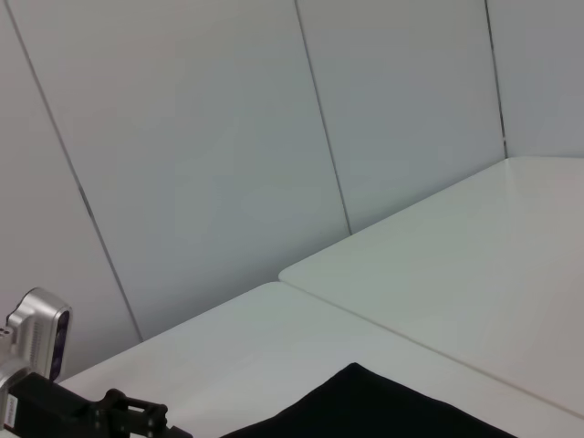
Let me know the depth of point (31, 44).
70.5 cm
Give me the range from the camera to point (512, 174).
102.6 cm
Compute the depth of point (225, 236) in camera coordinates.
87.4 cm
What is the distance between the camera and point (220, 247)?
87.3 cm
